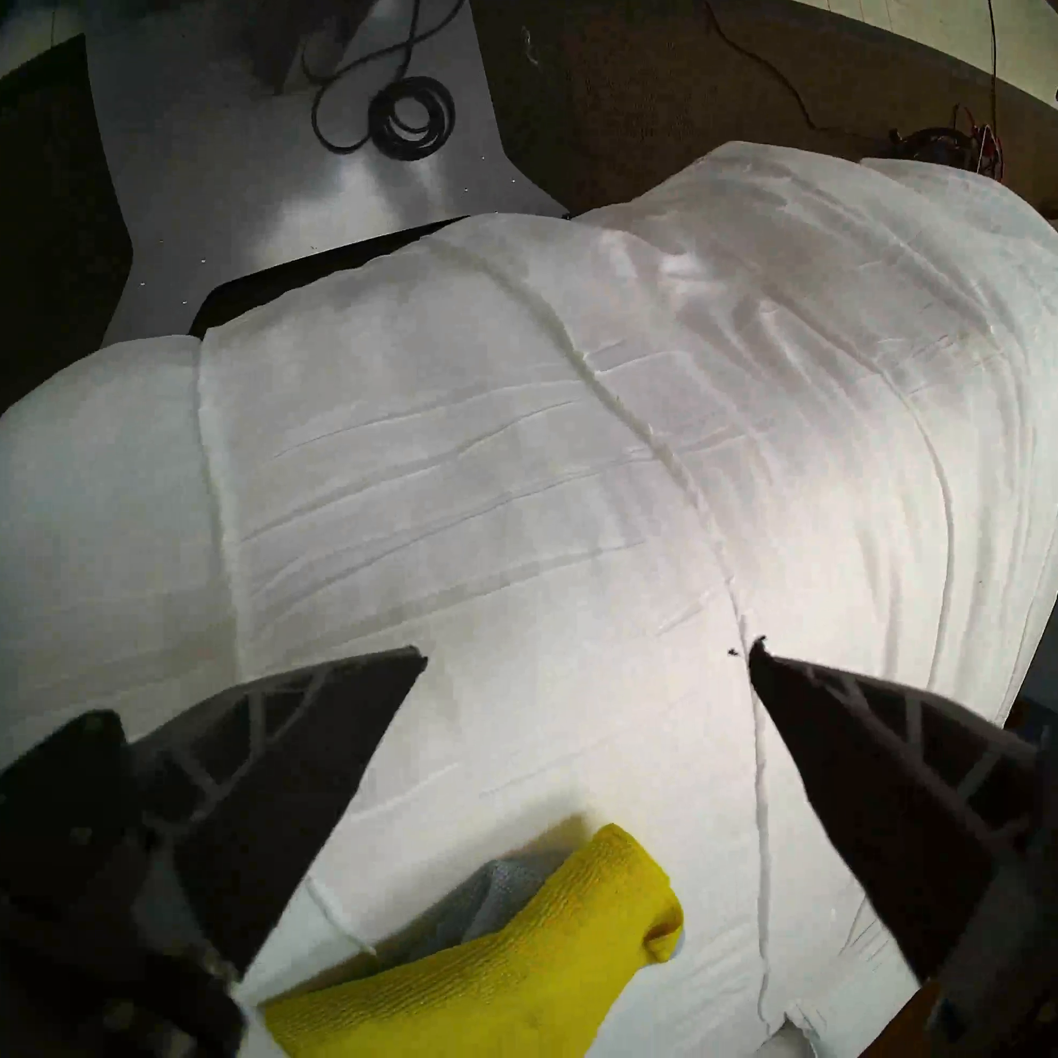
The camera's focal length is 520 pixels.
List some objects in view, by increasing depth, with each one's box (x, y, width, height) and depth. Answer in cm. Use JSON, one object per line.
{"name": "yellow cloth", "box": [263, 824, 420, 234], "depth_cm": 17.4}
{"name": "gray cloth", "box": [395, 856, 163, 109], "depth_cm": 19.5}
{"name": "coiled black cable", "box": [301, 0, 165, 161], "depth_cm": 65.0}

